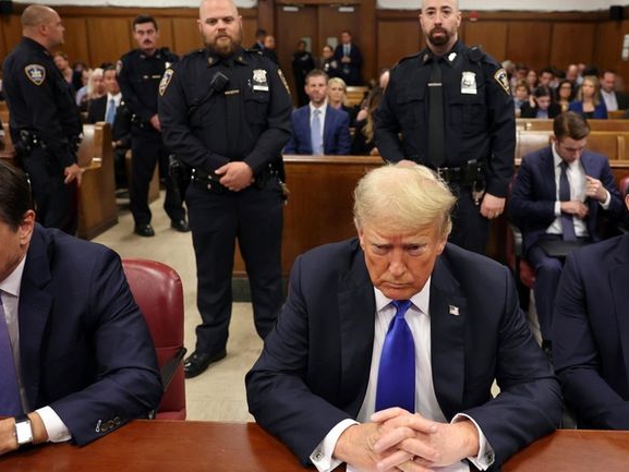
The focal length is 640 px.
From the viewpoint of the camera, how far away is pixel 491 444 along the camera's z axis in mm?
1202

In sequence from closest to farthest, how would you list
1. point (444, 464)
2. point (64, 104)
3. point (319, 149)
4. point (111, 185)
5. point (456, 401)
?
point (444, 464) < point (456, 401) < point (64, 104) < point (319, 149) < point (111, 185)

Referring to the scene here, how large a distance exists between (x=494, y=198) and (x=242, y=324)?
162cm

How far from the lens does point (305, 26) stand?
1291cm

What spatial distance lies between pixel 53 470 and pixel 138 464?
0.51 ft

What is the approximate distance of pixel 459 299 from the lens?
1.43 meters

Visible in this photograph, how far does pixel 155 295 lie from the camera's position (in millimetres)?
1781

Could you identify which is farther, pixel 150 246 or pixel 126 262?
pixel 150 246

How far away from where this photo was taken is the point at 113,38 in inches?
518

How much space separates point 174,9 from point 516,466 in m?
12.9

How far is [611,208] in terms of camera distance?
328 cm

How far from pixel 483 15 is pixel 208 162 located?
11386 mm

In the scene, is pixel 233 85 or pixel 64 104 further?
pixel 64 104

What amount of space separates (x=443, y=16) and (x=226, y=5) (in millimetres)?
985

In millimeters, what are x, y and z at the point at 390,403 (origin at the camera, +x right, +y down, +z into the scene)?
(173, 380, 1444)

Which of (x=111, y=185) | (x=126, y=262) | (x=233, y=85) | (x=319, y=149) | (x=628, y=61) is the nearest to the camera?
(x=126, y=262)

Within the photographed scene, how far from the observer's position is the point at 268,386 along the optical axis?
1428 mm

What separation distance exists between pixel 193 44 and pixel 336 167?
10.1 metres

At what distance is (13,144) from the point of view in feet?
12.8

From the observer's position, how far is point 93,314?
1.54 metres

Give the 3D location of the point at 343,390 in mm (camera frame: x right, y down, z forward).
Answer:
(68, 357, 1473)

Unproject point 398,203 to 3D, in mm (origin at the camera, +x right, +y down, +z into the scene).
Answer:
(170, -66, 1287)

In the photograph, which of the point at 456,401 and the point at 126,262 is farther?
the point at 126,262
